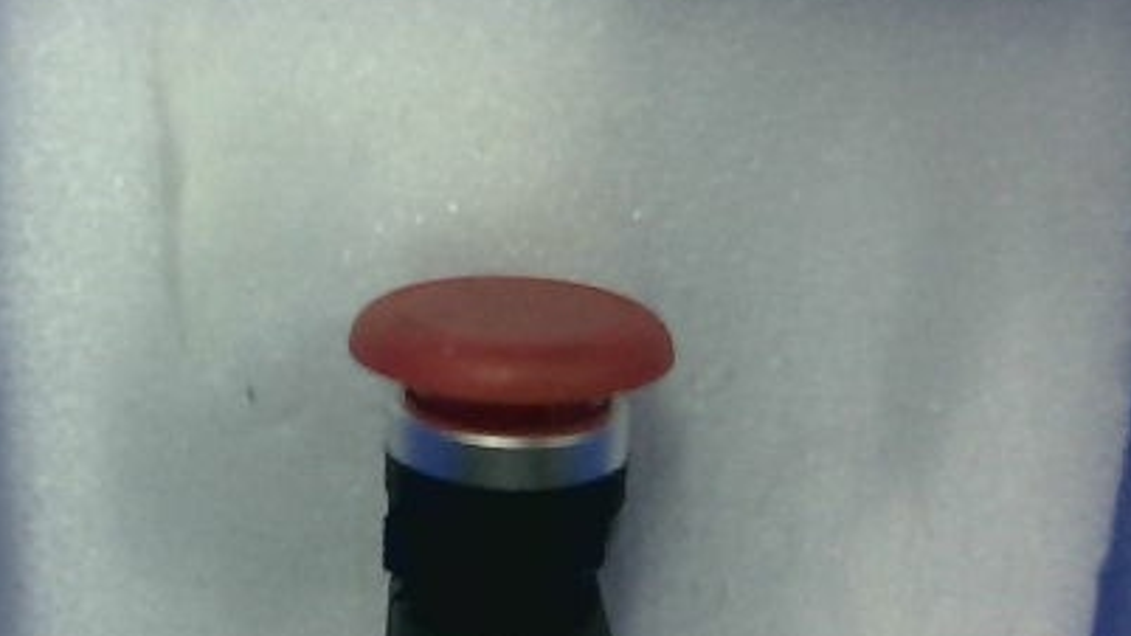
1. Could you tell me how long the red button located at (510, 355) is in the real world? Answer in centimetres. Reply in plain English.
3.6 cm or so.
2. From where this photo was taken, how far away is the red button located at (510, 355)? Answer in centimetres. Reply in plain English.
Its depth is about 14.0 cm.
